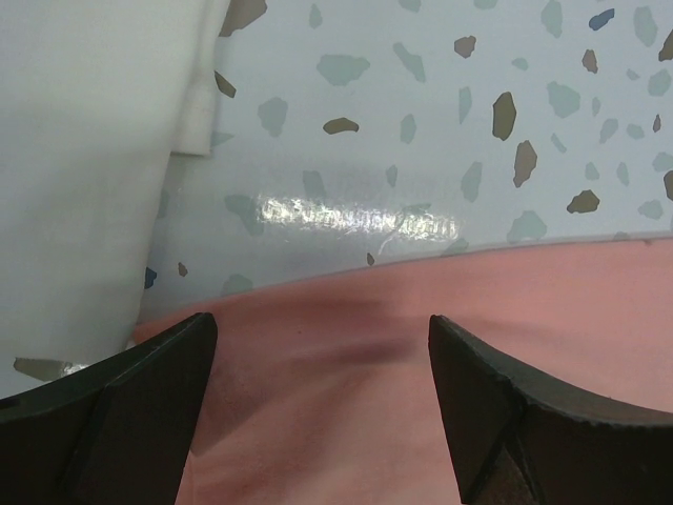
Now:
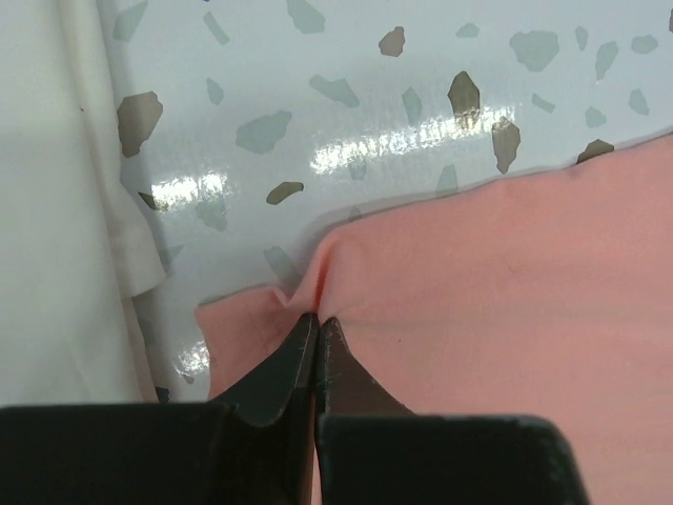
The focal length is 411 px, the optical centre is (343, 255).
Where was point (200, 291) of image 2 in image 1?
[231, 185]
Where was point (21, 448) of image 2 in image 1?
on the gripper
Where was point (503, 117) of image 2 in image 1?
[528, 141]
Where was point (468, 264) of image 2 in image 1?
[470, 253]
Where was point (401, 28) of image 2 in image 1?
[474, 38]
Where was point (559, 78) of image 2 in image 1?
[574, 129]
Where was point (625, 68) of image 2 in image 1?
[619, 143]
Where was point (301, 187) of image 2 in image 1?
[356, 128]
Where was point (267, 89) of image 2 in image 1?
[358, 36]
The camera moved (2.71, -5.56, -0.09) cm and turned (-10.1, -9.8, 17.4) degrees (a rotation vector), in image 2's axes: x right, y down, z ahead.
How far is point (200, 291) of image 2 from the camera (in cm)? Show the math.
Match in image 1: (231, 185)
Lens distortion: small
Without the rotation = (231, 185) rotated by (10.1, 9.8, -17.4) degrees = (273, 139)
Shift in y = 139 − 291 = -152 px
Pixels from centre = 139 − 255 = -116 px
Depth = (focal length × move down − pixels from centre × move ahead) ÷ shift = (411 × (-5.56) − (-116) × (-0.09)) ÷ (-152) = (-2285.16 − 10.44) ÷ (-152) = -2295.6 ÷ (-152) = 15.1 cm
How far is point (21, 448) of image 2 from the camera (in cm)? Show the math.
Match in image 1: it moves with the camera, so can't triangulate
Depth by eye ≈ 3.0 cm
